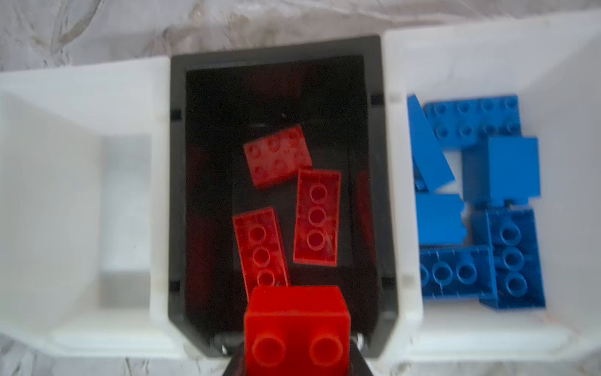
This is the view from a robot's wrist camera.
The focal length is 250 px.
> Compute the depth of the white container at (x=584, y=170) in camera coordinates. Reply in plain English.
The white container at (x=584, y=170) has a depth from the camera of 14.5 centimeters.
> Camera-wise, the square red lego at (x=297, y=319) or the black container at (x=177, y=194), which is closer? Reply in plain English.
The square red lego at (x=297, y=319) and the black container at (x=177, y=194) differ in depth, and the closer of them is the square red lego.
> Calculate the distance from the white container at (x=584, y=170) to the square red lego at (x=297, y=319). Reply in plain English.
A straight line from the white container at (x=584, y=170) to the square red lego at (x=297, y=319) would be 18.1 centimeters long.
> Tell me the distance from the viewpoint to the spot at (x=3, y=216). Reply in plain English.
The camera sees the spot at (x=3, y=216) at a depth of 15.2 centimeters.
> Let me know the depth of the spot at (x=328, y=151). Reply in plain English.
The distance from the camera to the spot at (x=328, y=151) comes out to 21.6 centimeters.
